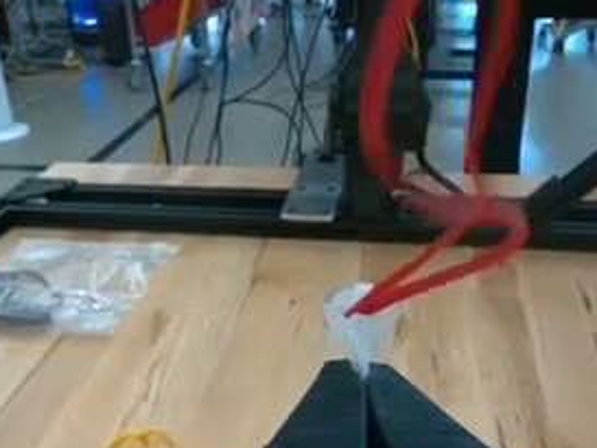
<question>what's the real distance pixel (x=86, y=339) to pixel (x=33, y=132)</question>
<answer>345.6 centimetres</answer>
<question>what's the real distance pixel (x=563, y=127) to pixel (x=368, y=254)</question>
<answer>280.9 centimetres</answer>
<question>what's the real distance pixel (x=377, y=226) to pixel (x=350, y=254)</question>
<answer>4.1 centimetres</answer>
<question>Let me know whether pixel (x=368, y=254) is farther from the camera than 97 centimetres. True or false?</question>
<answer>false</answer>
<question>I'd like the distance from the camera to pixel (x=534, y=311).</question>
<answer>55.5 centimetres</answer>
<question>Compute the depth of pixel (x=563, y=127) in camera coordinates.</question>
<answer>319.0 centimetres</answer>
